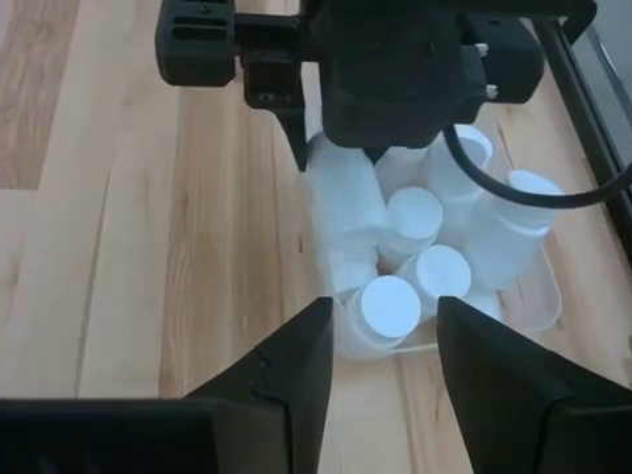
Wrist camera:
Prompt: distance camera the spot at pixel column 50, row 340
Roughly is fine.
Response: 0.27 m

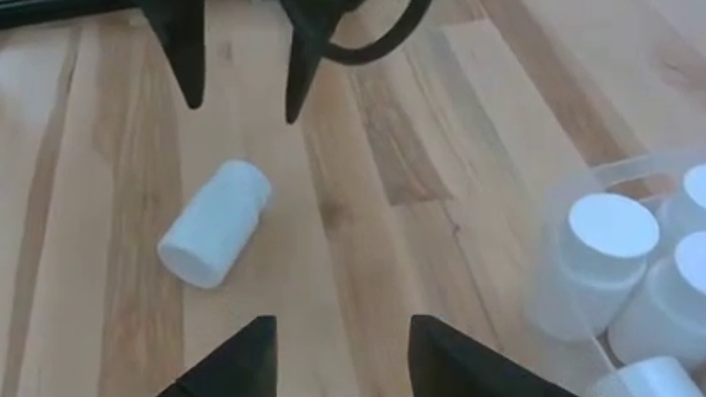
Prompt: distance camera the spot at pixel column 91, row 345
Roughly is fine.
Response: 0.28 m

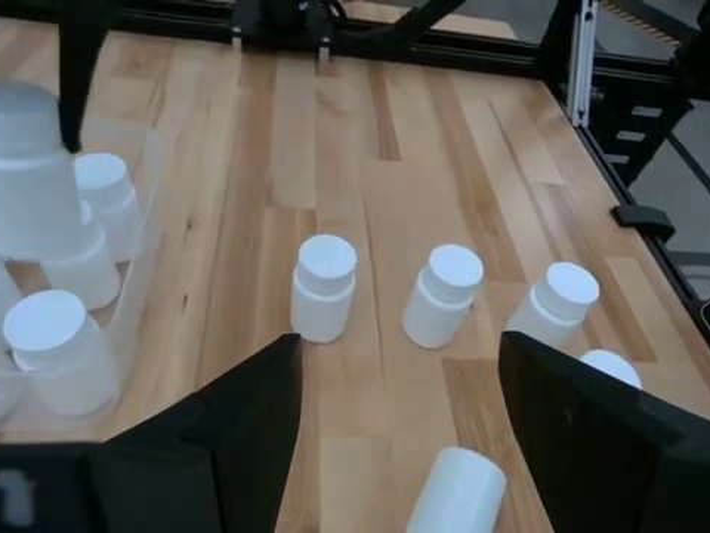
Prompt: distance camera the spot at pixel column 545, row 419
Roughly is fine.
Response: 0.08 m

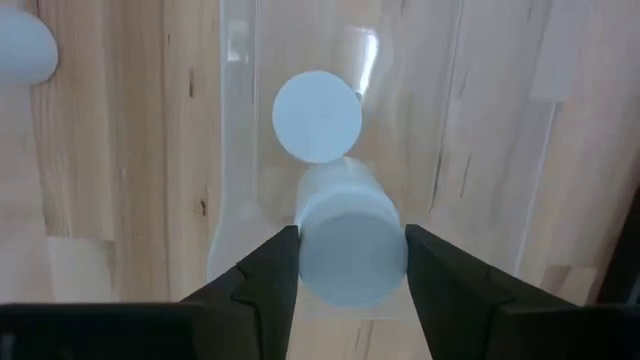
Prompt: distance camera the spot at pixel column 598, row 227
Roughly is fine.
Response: 0.23 m

